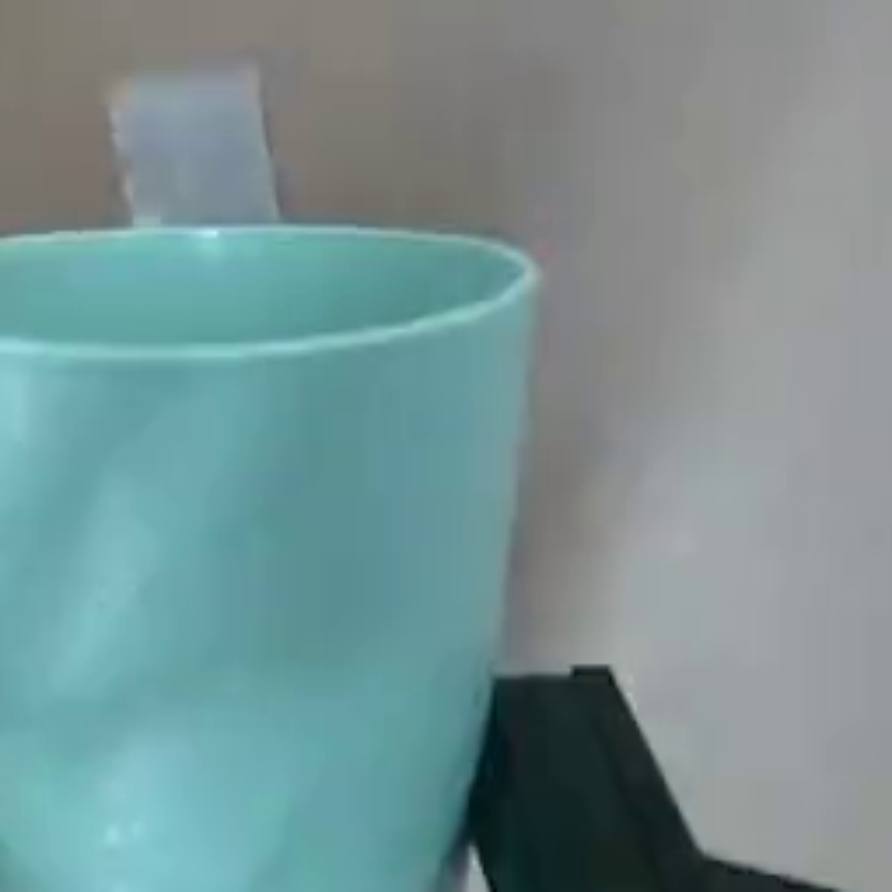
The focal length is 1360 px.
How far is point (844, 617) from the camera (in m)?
0.256
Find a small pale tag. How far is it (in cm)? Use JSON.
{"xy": [190, 148], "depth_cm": 27.1}
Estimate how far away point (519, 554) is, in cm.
26.2
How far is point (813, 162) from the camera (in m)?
0.260
